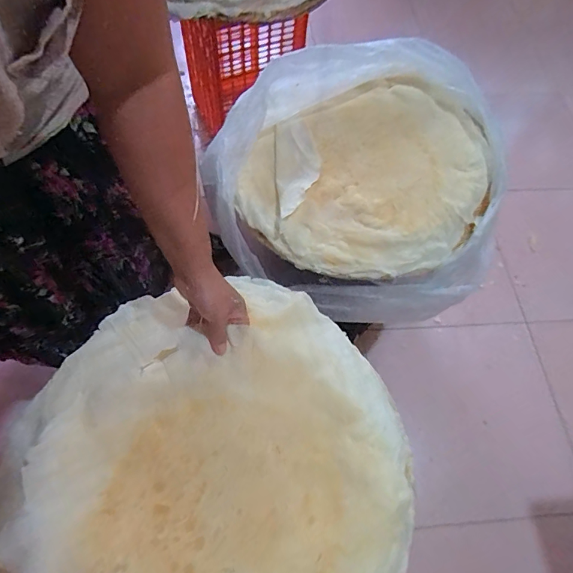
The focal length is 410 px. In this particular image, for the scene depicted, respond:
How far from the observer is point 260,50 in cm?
118.7

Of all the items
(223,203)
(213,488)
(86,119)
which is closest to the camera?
(213,488)

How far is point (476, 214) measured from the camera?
783mm

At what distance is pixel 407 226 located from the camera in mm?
728

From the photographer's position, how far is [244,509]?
0.528 m

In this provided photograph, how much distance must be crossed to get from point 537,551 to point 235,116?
48.30 inches

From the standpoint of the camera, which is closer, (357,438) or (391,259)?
(357,438)

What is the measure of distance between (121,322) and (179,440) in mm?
191

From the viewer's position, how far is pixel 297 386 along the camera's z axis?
1.919 feet

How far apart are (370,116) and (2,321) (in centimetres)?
78.1

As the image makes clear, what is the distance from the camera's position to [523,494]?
3.292 ft

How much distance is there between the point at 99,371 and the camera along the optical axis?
556 millimetres

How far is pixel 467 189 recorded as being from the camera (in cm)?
77.0

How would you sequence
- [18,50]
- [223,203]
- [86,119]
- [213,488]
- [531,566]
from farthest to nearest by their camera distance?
[531,566], [223,203], [86,119], [213,488], [18,50]

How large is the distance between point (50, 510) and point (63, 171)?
0.462 metres

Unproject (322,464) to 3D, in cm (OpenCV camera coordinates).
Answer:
(4.8, 23.9, 55.5)

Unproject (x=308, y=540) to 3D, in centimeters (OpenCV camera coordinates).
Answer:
(2.8, 31.4, 51.1)

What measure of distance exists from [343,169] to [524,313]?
875mm

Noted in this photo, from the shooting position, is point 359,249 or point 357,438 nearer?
point 357,438

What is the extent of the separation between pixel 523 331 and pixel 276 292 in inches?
37.61

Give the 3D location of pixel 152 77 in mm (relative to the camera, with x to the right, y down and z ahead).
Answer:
(-121, -189, 373)

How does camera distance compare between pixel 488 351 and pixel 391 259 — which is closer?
pixel 391 259

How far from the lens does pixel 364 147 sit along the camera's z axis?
823 mm
